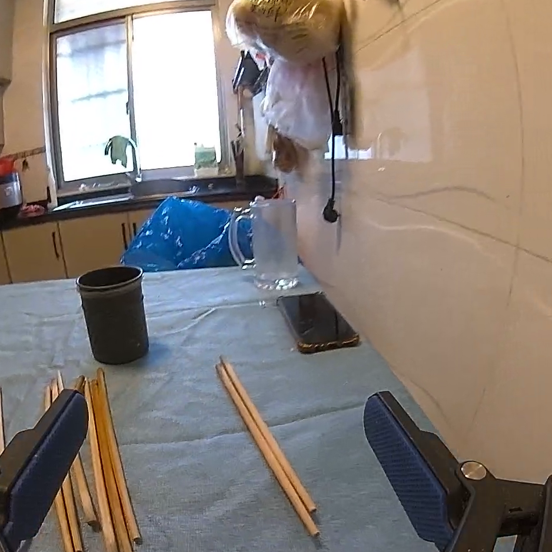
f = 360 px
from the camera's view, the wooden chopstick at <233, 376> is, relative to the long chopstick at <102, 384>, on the right.
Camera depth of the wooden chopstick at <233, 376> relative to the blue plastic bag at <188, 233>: closer.
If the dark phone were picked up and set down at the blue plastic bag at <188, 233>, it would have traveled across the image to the left.
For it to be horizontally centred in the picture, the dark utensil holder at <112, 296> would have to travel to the right.
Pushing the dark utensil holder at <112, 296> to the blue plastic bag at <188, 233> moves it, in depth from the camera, farther
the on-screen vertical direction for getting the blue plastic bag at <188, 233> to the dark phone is down
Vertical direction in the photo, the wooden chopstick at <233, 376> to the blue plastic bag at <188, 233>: up.
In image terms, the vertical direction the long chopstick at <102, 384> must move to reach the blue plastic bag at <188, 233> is up.
